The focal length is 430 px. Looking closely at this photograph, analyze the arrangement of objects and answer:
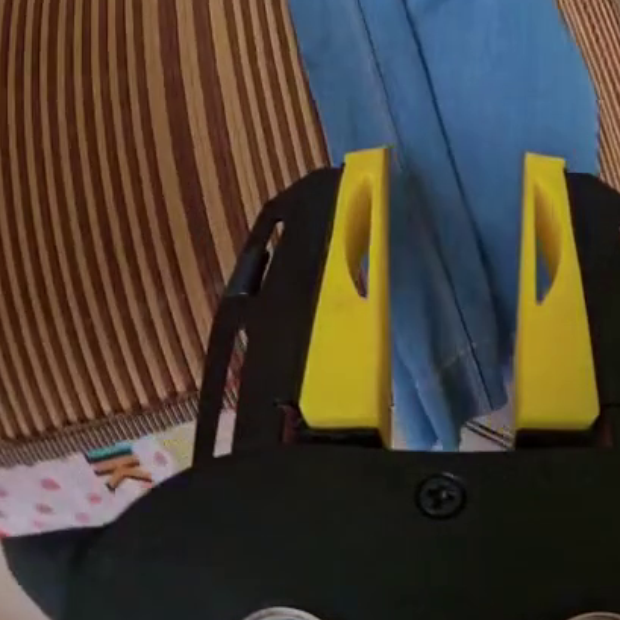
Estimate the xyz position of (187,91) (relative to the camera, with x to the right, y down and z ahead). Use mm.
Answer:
(-63, -94, 184)

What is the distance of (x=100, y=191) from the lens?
18.2 centimetres

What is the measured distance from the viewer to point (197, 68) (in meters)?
0.184

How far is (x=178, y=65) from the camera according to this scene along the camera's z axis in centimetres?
18.2

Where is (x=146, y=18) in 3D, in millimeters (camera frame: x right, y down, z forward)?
(-90, -127, 175)

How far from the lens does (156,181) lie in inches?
7.34

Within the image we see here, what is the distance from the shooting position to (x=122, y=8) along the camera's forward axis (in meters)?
0.172

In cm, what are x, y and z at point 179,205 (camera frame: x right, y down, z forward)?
(-5.9, -4.2, 19.0)

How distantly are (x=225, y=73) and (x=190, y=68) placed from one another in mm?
17

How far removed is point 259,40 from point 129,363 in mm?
161

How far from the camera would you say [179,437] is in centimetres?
20.8

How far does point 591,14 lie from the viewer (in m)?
0.225

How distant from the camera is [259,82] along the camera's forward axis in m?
0.190

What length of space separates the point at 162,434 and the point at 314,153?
0.150 metres

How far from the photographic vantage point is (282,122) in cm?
19.5

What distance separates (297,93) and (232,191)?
0.058m
